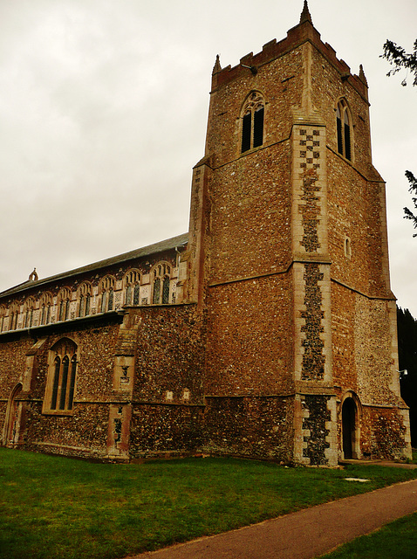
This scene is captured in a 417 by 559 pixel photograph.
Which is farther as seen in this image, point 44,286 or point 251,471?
point 44,286

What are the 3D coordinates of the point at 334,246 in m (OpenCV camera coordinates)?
(5.08, -1.32, 19.02)

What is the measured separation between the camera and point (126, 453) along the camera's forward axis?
16.0 meters

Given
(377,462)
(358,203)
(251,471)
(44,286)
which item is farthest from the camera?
(44,286)

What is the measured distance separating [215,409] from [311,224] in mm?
8183

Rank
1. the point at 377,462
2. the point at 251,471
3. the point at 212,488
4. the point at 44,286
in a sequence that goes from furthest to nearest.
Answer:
the point at 44,286
the point at 377,462
the point at 251,471
the point at 212,488

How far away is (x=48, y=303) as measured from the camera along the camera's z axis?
34312 mm

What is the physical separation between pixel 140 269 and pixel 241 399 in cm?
1237

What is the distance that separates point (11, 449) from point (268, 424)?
35.5 ft

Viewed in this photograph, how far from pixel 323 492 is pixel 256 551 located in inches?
187

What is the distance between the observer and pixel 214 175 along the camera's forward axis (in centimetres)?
2252

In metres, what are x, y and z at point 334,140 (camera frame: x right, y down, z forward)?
(5.59, -6.17, 20.91)

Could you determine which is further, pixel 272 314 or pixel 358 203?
pixel 358 203

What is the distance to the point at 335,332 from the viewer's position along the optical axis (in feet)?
58.5

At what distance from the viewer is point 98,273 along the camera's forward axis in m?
30.8

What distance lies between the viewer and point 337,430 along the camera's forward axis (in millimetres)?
15727

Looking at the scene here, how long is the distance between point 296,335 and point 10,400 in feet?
47.0

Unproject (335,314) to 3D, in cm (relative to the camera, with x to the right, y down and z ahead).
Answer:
(486, 135, 1806)

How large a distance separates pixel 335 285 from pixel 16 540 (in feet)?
47.4

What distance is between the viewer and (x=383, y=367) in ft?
66.0

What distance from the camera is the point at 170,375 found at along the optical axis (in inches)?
717

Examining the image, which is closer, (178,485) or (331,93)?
(178,485)

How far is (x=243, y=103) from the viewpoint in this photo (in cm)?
2261
